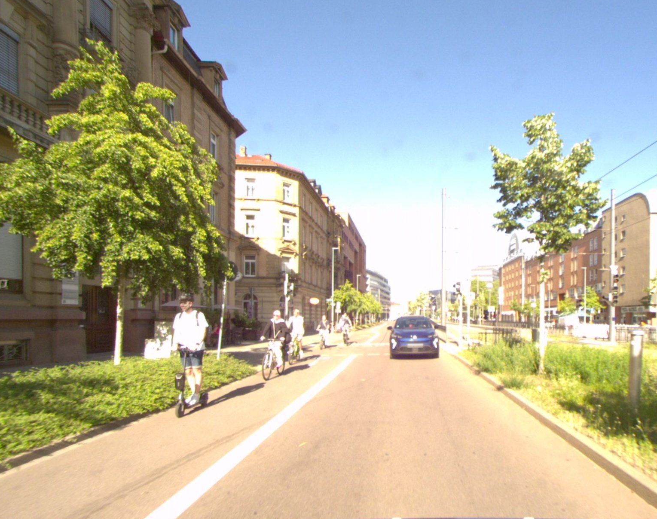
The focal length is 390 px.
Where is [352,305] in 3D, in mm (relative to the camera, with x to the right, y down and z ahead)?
(3997, 6825, 57763)

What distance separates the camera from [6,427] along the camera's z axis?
5574mm

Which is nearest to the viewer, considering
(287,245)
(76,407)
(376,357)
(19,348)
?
(76,407)

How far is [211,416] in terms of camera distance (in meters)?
7.10

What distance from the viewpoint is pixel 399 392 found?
8204 millimetres

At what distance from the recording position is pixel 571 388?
6.06 metres

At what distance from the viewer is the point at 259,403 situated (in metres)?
7.92

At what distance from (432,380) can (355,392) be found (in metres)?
2.21

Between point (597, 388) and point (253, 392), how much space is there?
25.1 ft

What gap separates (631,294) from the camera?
5025 centimetres

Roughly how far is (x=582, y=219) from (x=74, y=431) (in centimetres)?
941

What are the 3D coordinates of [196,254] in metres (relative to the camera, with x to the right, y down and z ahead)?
(-3.02, -0.04, 10.23)

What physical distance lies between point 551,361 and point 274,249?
3338cm

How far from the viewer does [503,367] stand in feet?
28.6

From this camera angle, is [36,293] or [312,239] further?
[312,239]

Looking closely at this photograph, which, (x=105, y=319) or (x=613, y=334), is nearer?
(x=105, y=319)

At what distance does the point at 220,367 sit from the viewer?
34.4 feet

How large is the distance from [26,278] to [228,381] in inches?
282

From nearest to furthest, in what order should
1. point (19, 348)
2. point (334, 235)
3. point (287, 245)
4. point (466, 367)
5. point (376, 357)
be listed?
point (466, 367) < point (19, 348) < point (376, 357) < point (287, 245) < point (334, 235)

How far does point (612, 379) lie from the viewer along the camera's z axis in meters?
6.68

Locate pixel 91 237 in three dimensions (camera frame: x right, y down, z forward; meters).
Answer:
(-4.65, -0.34, 9.12)

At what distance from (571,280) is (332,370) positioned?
3063 inches

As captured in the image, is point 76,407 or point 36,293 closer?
point 76,407
